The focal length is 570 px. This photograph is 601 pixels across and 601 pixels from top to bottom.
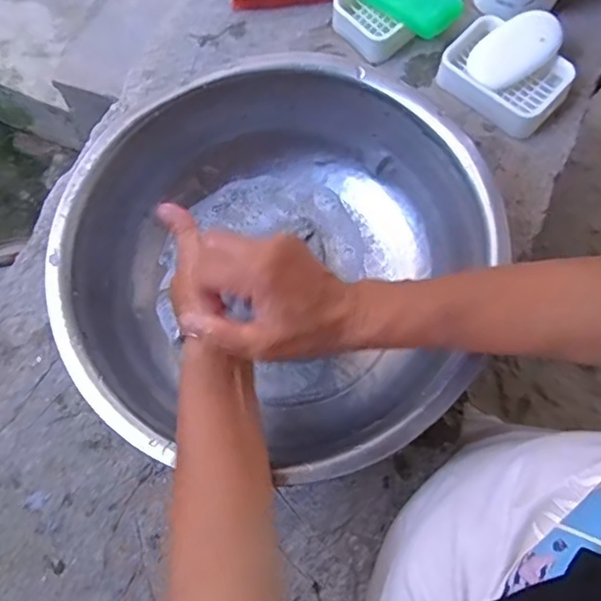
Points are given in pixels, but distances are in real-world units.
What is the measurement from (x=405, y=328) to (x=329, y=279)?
0.057m

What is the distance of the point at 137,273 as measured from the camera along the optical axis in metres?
0.539

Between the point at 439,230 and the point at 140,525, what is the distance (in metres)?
0.376

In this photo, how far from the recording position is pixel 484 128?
59.6 cm

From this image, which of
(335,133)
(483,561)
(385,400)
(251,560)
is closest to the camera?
(483,561)

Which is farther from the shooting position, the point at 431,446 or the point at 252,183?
the point at 252,183

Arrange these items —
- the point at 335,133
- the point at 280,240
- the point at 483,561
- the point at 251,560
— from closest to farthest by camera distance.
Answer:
the point at 483,561
the point at 251,560
the point at 280,240
the point at 335,133

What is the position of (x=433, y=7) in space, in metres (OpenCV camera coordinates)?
(0.133, -0.293, 0.586)

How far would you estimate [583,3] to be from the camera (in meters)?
0.652

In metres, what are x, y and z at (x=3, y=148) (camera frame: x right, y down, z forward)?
(-0.868, -0.441, 1.662)

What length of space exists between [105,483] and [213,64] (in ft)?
1.507

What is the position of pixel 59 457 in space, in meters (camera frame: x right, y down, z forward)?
(-0.226, 0.148, 0.526)

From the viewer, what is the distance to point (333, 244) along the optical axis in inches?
22.53

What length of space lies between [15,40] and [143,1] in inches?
37.71

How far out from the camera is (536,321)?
13.57 inches

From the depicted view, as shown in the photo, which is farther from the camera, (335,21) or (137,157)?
(335,21)

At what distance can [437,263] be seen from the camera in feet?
1.721

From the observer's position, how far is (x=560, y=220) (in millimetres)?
1286

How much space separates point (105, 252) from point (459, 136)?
319 mm

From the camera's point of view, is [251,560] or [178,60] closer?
[251,560]

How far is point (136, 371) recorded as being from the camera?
48.2 centimetres

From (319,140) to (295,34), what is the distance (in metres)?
0.172

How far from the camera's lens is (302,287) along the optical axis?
13.91 inches
